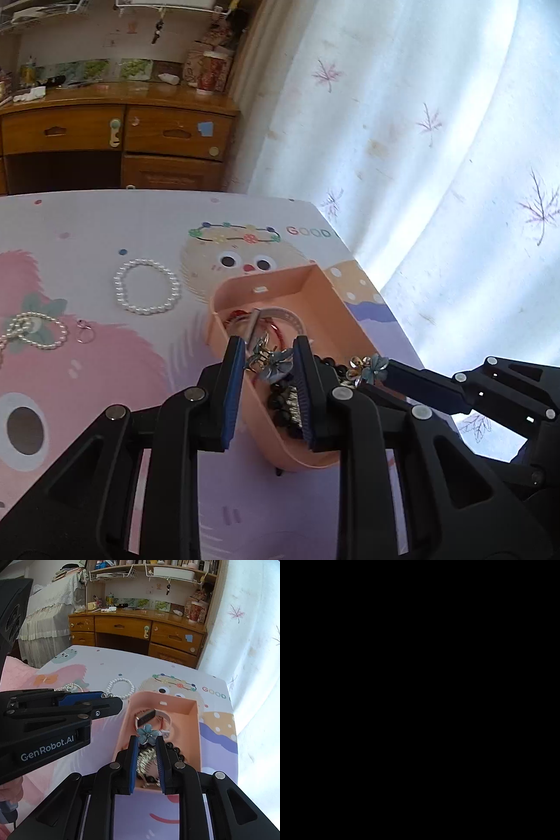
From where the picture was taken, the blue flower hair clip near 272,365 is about 13.2 cm away.
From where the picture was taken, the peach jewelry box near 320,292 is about 29.2 cm away.
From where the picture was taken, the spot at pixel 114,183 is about 72.2 cm away.
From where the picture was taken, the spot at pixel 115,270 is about 25.1 cm away.
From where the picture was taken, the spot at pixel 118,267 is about 25.6 cm away.
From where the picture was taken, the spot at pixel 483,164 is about 19.5 cm away.
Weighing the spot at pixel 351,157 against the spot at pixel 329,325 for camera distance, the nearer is the spot at pixel 329,325.
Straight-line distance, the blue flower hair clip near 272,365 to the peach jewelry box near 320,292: 17.0 cm.
